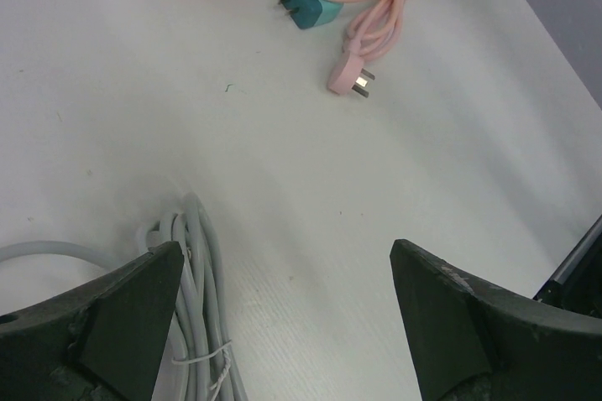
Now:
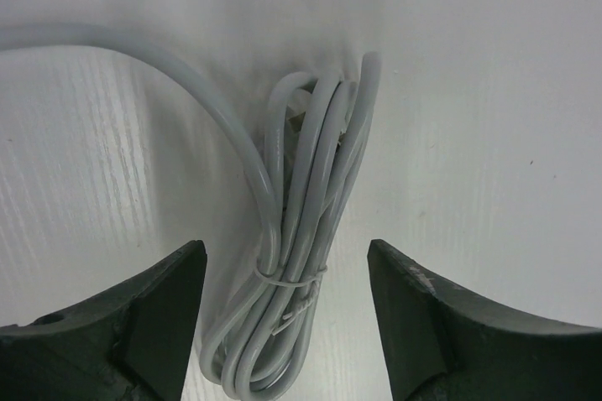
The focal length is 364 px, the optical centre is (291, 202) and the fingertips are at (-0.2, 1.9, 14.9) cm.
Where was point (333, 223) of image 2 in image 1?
[217, 306]
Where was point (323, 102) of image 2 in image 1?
[167, 234]
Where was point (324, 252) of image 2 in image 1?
[222, 329]
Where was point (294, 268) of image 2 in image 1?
[201, 346]
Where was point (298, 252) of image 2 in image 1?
[197, 331]
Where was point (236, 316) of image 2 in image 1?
[179, 395]
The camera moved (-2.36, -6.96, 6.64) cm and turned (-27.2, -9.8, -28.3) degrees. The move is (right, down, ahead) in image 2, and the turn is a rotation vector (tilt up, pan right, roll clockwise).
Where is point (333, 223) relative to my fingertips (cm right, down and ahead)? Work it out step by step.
In image 1: (217, 306)
Lens distortion: small
Without the rotation = (217, 306) rotated by (27.2, 9.8, 28.3) degrees = (282, 104)
Shift in y = 104 - 223 = -119 px
Pixels from centre = 104 - 202 = -98 px
Depth = (focal length × move down - pixels from centre × move ahead) / shift = (364 × (-6.96) - (-98) × 6.64) / (-119) = (-2533.44 - (-650.72)) / (-119) = -1882.72 / (-119) = 15.8 cm
Right of the camera = (x - centre x) × depth / focal length = (333 - 291) × 15.8 / 364 = 1.8 cm
Down from the camera = (y - centre y) × depth / focal length = (223 - 202) × 15.8 / 364 = 0.9 cm
From the fingertips = (right, down, depth) - fingertips = (1.8, 0.9, 15.8) - (-0.2, 1.9, 14.9) = (2.0, -1.0, 0.9) cm
Between the fingers? maybe
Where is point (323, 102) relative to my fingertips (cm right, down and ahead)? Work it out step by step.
In image 1: (167, 234)
Lens distortion: small
Without the rotation = (167, 234) rotated by (27.2, 9.8, 28.3) degrees = (267, 9)
Shift in y = 9 - 102 = -93 px
Pixels from centre = 9 - 202 = -193 px
Depth = (focal length × move down - pixels from centre × move ahead) / shift = (364 × (-6.96) - (-193) × 6.64) / (-93) = (-2533.44 - (-1281.52)) / (-93) = -1251.92 / (-93) = 13.5 cm
Right of the camera = (x - centre x) × depth / focal length = (323 - 291) × 13.5 / 364 = 1.2 cm
Down from the camera = (y - centre y) × depth / focal length = (102 - 202) × 13.5 / 364 = -3.7 cm
From the fingertips = (right, down, depth) - fingertips = (1.2, -3.7, 13.5) - (-0.2, 1.9, 14.9) = (1.4, -5.6, -1.4) cm
Between the fingers? no
